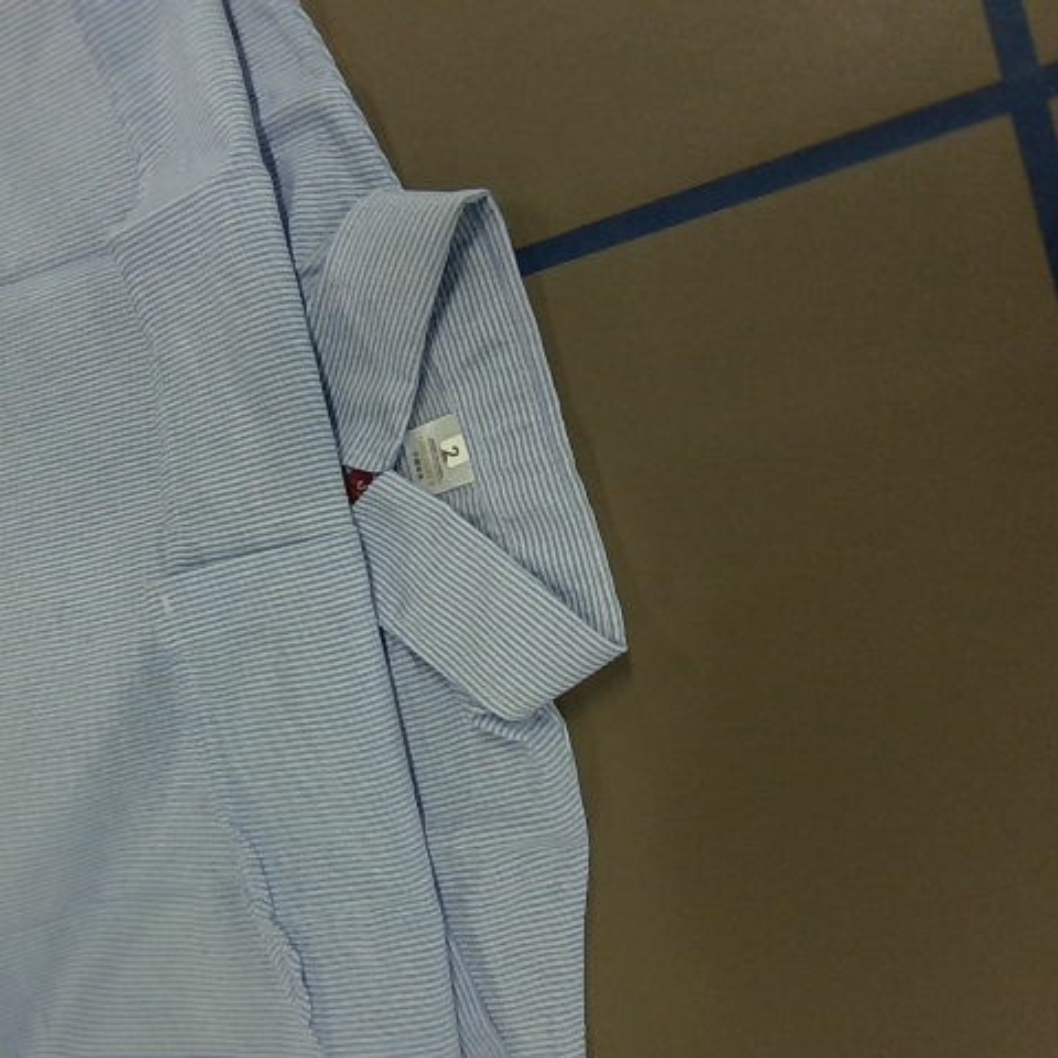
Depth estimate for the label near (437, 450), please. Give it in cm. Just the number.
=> 34.6
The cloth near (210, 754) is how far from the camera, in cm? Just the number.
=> 37.5
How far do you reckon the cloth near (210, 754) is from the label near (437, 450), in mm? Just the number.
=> 141
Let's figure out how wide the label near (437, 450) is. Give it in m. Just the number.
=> 0.023
